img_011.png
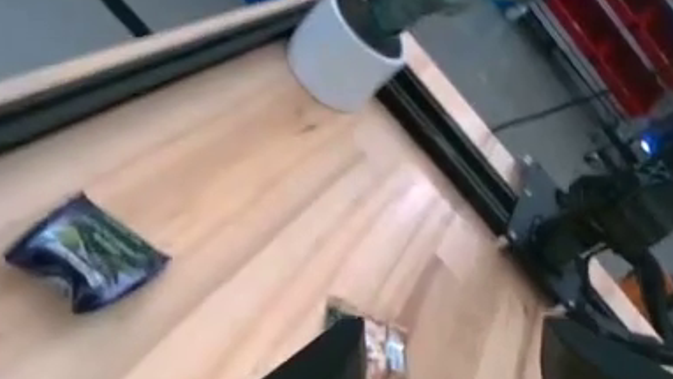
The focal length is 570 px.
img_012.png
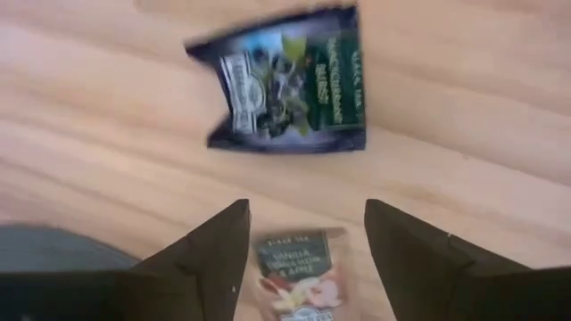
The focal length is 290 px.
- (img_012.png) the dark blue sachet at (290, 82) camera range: 12.5 cm
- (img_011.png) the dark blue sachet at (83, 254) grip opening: 6.1 cm
